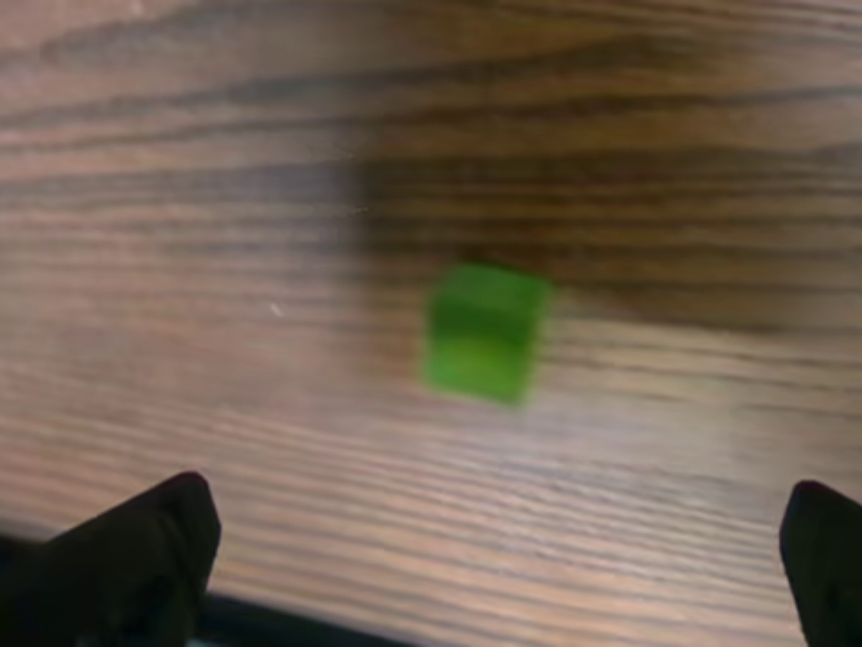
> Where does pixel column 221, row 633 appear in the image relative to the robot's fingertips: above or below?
In the image, pixel column 221, row 633 is below the robot's fingertips.
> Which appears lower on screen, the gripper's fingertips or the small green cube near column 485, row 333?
The gripper's fingertips are lower in the picture.
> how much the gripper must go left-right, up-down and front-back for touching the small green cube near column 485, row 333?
Move 0.4 centimetres left, 0.7 centimetres up and 4.9 centimetres forward.
